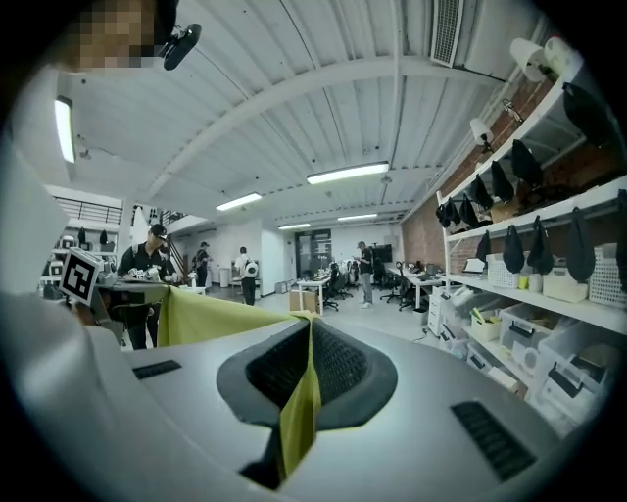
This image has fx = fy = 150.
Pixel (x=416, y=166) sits 2.22 m from the camera.
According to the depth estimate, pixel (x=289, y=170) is 2.46 m from the camera.
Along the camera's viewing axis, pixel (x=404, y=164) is 2.22 m out.
